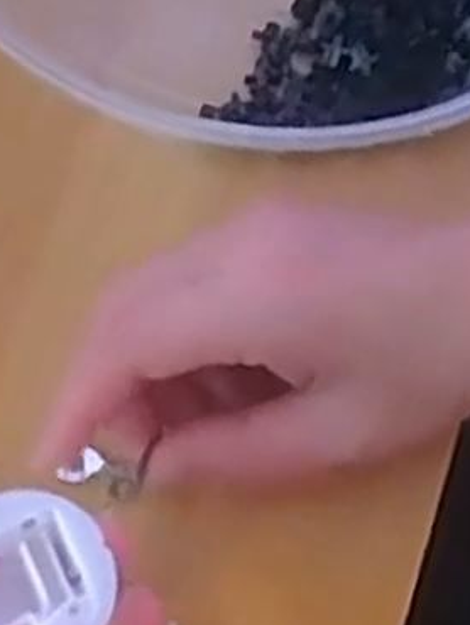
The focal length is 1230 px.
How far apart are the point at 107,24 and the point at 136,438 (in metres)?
0.14

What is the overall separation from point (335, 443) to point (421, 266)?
0.166 ft

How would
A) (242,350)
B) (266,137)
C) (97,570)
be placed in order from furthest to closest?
(266,137)
(242,350)
(97,570)

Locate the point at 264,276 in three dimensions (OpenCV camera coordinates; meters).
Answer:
(0.007, -0.009, 0.301)

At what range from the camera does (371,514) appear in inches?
13.63

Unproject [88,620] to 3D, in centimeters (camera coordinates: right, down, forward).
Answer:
(-2.7, 5.7, 23.3)

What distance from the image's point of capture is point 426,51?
362 mm

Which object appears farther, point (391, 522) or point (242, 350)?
point (391, 522)

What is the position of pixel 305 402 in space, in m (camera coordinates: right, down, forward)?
(0.017, 0.022, 0.310)

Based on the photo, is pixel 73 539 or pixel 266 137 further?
pixel 266 137

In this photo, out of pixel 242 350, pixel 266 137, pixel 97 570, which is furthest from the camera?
pixel 266 137

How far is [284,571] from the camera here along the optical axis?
341 mm

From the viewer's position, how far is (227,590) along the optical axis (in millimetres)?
337

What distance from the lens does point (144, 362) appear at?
11.65 inches

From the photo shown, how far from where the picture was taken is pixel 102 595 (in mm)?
234

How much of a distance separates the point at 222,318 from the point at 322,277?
2.8cm

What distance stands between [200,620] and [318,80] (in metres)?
0.16

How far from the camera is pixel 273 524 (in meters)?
0.34

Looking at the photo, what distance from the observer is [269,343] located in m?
0.30

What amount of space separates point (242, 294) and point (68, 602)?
92 mm

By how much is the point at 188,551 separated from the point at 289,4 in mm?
173

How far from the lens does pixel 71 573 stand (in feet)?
0.78
